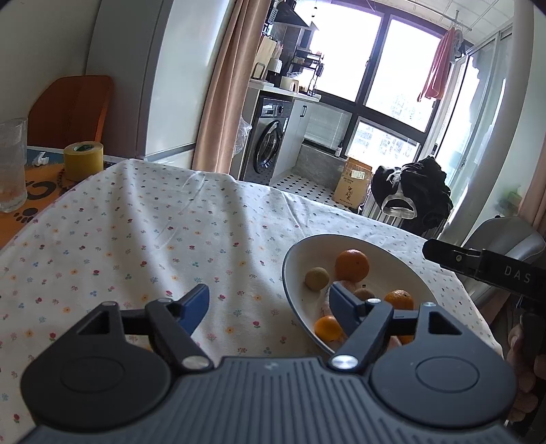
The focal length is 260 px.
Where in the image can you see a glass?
[12,164]

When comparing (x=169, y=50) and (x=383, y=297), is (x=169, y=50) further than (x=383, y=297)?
Yes

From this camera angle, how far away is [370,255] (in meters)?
0.329

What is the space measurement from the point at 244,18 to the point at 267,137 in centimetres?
95.9

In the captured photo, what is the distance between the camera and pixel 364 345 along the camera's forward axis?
66 millimetres

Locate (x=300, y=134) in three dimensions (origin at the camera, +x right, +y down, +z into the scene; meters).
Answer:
(0.310, -0.964, 2.478)

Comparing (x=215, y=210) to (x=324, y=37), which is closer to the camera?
(x=215, y=210)

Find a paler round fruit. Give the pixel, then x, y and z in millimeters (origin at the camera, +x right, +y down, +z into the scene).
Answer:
(316, 278), at (51, 55, 270)

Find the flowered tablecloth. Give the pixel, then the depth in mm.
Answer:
(136, 232), 267 mm

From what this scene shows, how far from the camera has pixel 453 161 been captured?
1.443 meters

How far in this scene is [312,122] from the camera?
2.654m

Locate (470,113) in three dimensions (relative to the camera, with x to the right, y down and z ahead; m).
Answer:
(1.475, -0.840, 1.281)

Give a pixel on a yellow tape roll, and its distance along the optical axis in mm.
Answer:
[83, 160], 331 mm

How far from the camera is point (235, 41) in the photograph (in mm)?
908

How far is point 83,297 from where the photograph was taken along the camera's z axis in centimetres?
18.4

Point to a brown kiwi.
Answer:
(363, 293)

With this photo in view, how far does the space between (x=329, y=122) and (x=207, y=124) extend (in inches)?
75.75

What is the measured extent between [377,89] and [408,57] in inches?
20.82

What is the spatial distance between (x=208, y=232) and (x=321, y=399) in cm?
29.6

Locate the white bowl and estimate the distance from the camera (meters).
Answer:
[391, 275], 0.313 meters

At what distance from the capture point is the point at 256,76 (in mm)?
1471

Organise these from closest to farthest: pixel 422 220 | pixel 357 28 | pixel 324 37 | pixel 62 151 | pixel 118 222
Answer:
pixel 118 222 → pixel 62 151 → pixel 422 220 → pixel 357 28 → pixel 324 37

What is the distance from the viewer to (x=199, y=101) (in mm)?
995
